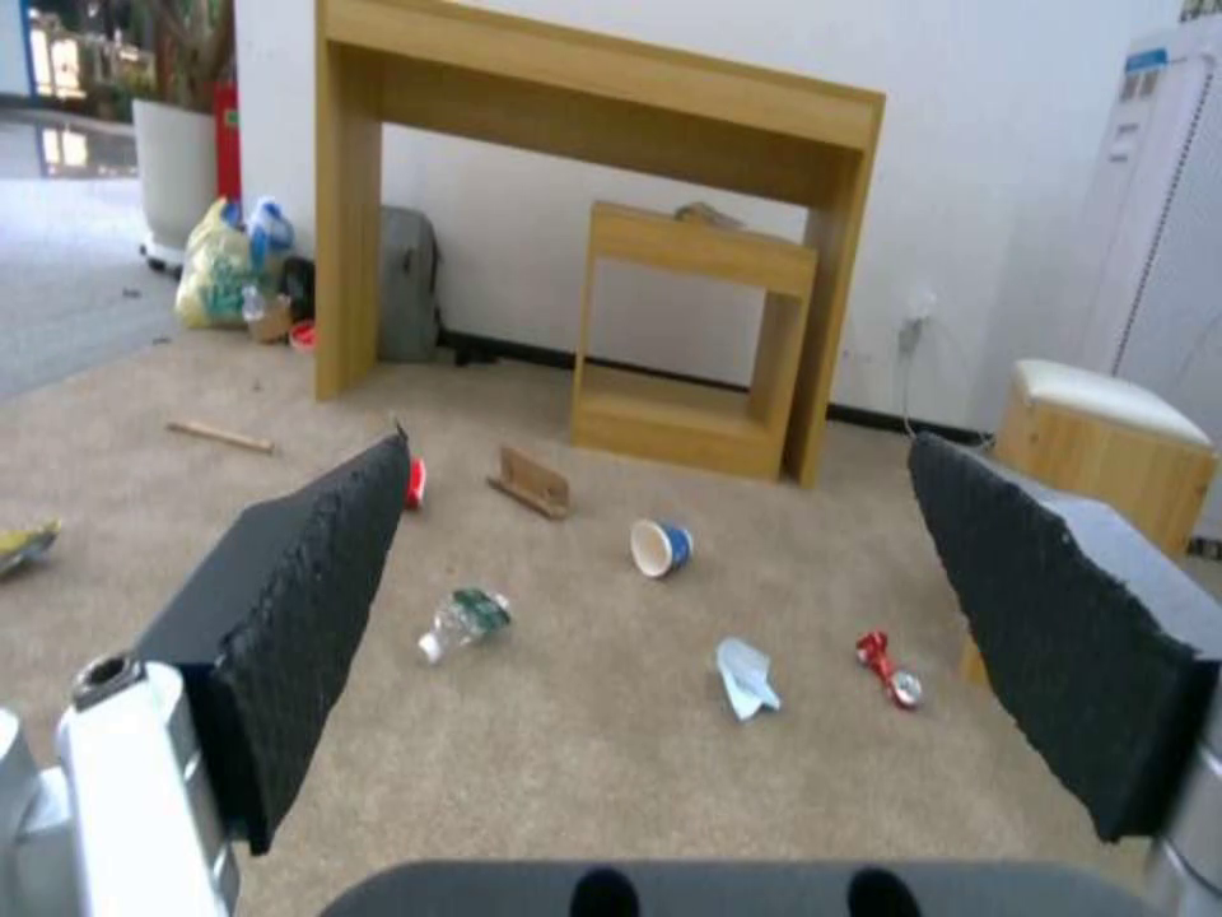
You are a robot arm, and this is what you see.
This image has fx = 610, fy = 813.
Query: wondering how long the blue paper cup near 660,543 is
A rough figure will do. Answer in a sentence.
Result: Along its longest axis, the blue paper cup near 660,543 measures 122 millimetres.
Query: Along the viewing direction, how far away is the blue paper cup near 660,543? A rough figure will do. Answer in a sentence.
Result: The distance from the camera to the blue paper cup near 660,543 is 1183 millimetres.
